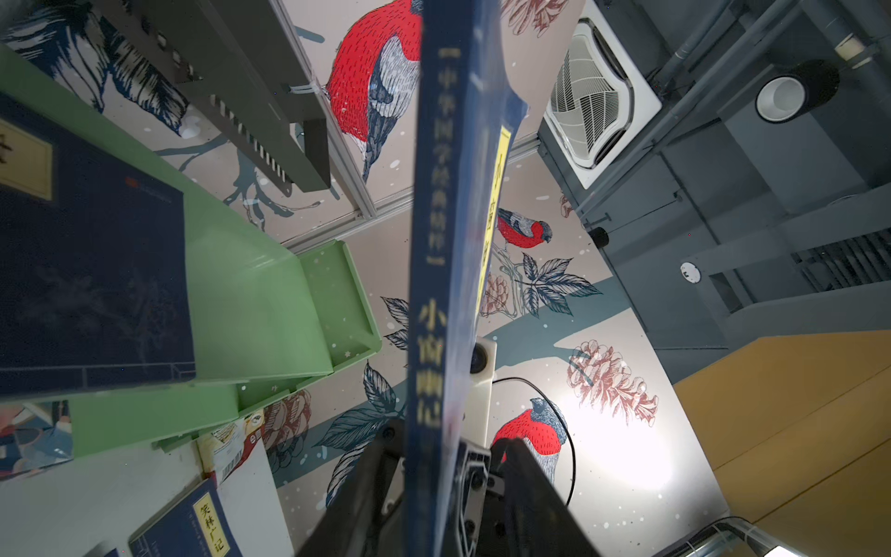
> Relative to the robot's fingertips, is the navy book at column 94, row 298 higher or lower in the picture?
higher
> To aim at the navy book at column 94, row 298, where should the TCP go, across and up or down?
left by 17.7 centimeters, up by 0.4 centimeters
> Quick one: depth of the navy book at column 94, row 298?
16.0 centimeters
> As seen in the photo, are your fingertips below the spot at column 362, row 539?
no
